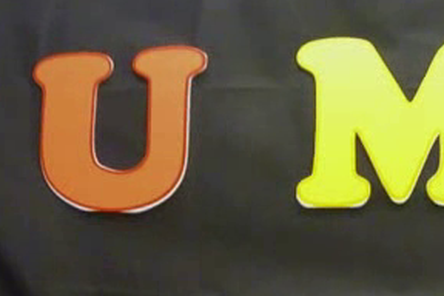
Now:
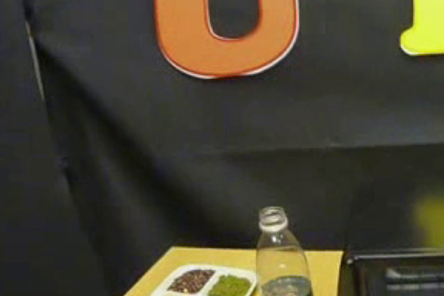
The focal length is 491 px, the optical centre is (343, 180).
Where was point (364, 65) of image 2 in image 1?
[255, 214]
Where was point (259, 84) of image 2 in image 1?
[141, 223]
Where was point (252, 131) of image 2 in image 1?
[126, 272]
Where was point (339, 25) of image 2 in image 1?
[231, 167]
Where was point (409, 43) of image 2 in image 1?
[306, 194]
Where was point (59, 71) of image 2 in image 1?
out of view
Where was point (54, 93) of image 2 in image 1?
out of view
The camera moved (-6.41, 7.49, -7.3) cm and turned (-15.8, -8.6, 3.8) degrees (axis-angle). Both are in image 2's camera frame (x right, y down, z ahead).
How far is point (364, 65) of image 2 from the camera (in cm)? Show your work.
Match in image 1: (255, 214)
Lens distortion: too large to triangulate
Estimated depth ≈ 79.2 cm
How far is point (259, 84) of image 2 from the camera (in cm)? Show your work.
Match in image 1: (141, 223)
Lens distortion: too large to triangulate
Estimated depth ≈ 81.6 cm
